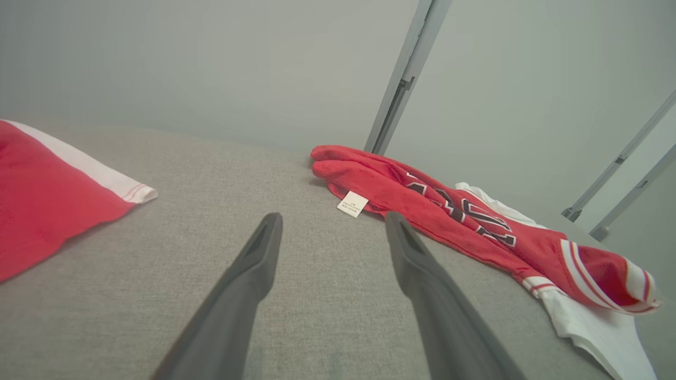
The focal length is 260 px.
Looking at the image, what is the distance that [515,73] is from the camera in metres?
0.69

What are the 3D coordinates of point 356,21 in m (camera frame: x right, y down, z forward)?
(0.037, -0.387, 0.552)

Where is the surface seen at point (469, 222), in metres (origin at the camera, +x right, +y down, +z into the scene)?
(0.158, 0.027, 0.310)

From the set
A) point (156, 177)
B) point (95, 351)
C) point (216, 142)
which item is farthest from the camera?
point (216, 142)

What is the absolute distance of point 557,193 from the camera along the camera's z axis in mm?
1009

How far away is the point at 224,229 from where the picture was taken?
0.717ft

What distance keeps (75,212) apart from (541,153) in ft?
3.75

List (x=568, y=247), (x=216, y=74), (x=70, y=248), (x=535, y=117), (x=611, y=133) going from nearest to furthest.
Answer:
(x=70, y=248), (x=568, y=247), (x=216, y=74), (x=535, y=117), (x=611, y=133)

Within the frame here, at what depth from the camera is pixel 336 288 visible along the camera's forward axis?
20.4cm

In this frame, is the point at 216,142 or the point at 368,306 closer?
the point at 368,306

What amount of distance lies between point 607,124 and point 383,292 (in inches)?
45.19

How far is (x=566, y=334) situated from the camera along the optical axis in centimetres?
22.4

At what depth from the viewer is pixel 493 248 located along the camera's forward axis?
0.946 ft

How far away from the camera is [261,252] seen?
0.08m

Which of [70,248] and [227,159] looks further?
[227,159]

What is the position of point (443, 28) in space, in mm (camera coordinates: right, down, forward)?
(247, -408, 601)

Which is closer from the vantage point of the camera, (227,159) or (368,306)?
(368,306)

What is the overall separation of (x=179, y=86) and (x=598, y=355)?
0.76m

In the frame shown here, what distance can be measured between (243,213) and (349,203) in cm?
11.7

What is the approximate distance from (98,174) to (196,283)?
143mm

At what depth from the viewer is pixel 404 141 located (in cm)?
75.6

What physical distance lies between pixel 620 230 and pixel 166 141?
1.43m

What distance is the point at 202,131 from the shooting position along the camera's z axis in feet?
1.98
